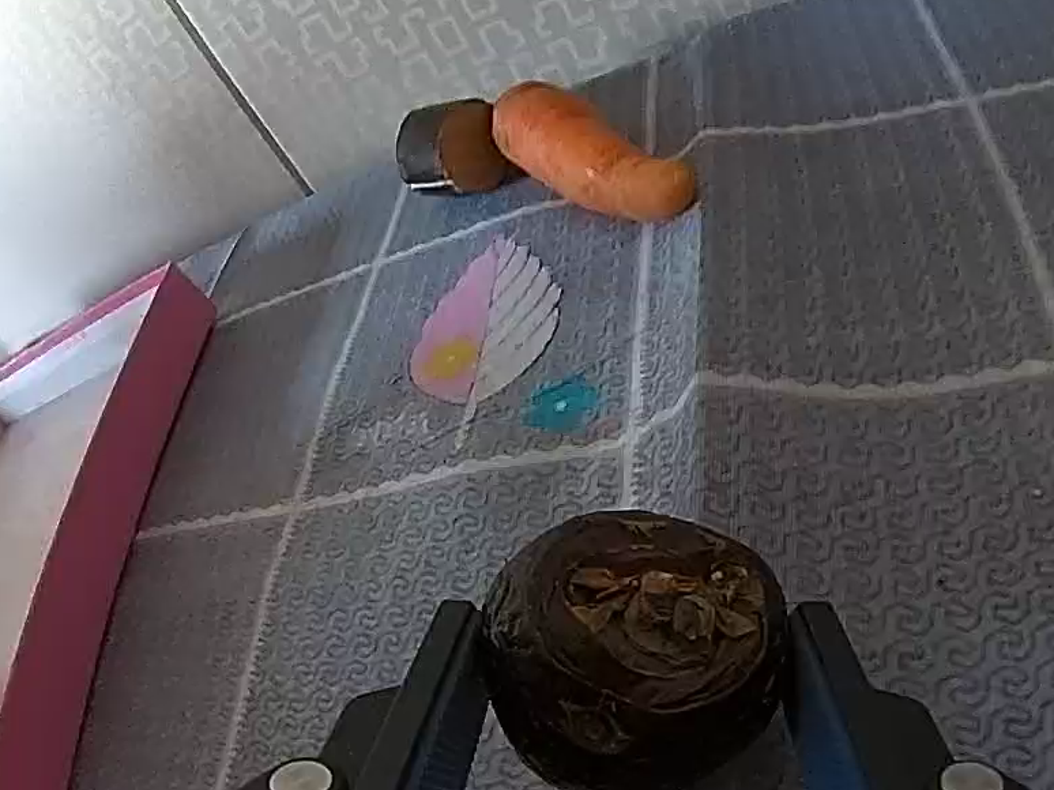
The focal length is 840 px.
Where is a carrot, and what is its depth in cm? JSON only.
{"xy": [549, 132], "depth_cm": 24.9}
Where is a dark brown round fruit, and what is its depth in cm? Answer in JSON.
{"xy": [632, 629], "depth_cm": 10.3}
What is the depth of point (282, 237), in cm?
34.1
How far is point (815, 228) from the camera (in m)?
0.21
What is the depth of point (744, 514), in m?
0.16
